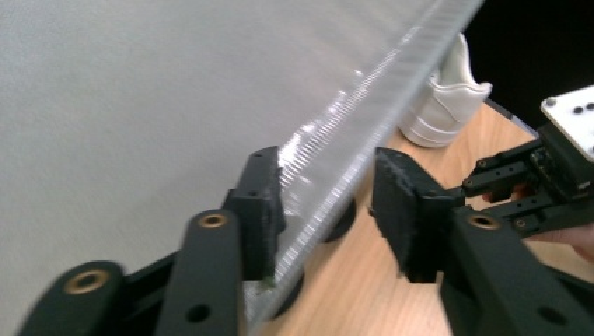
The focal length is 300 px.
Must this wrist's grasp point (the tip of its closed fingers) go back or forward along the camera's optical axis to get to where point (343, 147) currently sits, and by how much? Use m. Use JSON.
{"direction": "forward", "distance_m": 0.026}

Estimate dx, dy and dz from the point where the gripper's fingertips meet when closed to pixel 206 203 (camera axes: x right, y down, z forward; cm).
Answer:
(-4.6, 0.8, 0.8)

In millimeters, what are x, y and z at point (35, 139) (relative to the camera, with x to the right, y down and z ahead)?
(-100, -11, 115)

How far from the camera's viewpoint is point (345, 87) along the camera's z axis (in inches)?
6.47

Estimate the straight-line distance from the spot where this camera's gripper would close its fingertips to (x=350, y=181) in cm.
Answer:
1.1

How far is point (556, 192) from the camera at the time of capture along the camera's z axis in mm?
222

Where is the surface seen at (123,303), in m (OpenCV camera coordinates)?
(-0.032, 0.025, 0.056)

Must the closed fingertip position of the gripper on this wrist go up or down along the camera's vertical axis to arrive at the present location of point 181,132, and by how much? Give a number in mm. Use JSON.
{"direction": "up", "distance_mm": 22}

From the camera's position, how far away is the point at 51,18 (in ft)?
0.45

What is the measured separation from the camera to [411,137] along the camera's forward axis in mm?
410

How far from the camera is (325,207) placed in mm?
121

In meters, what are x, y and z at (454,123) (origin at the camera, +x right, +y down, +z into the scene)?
(0.197, -0.054, 0.375)

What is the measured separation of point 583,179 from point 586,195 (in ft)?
0.07

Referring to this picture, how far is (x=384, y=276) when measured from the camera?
1.038 feet

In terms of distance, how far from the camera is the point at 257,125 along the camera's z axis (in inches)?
5.60

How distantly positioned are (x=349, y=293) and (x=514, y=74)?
731 millimetres

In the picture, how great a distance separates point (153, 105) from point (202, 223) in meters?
0.09

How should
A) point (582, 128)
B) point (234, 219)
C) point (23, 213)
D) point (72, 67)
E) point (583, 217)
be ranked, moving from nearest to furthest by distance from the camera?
1. point (234, 219)
2. point (23, 213)
3. point (72, 67)
4. point (582, 128)
5. point (583, 217)

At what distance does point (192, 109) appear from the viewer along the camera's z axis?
0.451 feet

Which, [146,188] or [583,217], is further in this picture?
[583,217]

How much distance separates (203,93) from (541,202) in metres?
0.25

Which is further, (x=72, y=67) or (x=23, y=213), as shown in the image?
(x=72, y=67)

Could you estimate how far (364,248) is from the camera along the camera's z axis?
1.070 ft

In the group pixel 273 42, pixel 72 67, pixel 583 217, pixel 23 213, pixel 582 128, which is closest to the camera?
pixel 23 213

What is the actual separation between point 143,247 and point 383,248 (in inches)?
11.19

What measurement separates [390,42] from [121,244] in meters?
0.18
